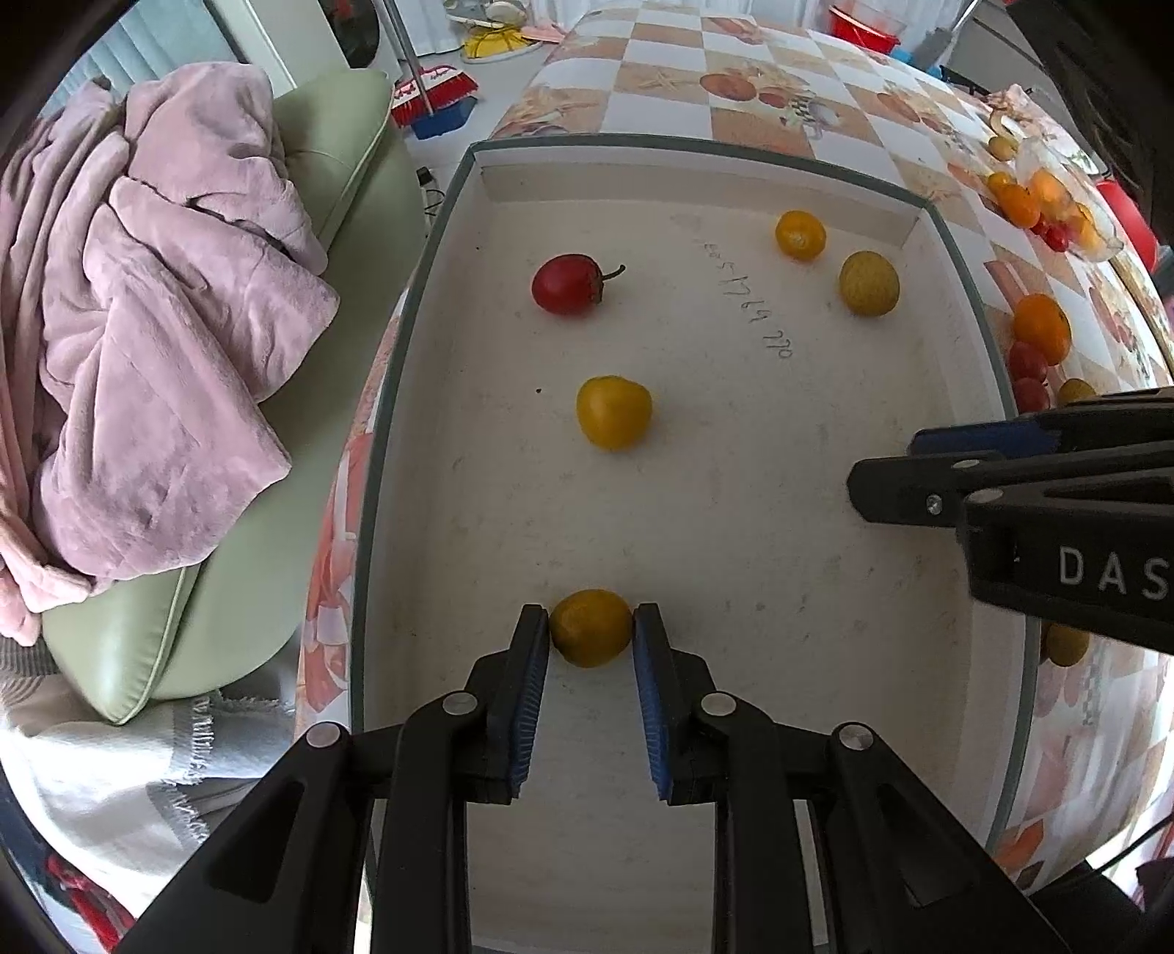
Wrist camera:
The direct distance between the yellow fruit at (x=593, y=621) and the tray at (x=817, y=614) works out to 2.8 inches.
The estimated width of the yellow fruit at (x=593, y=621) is 0.9 inches.
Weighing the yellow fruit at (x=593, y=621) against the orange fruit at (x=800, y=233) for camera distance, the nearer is the yellow fruit.
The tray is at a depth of 5.0 inches.
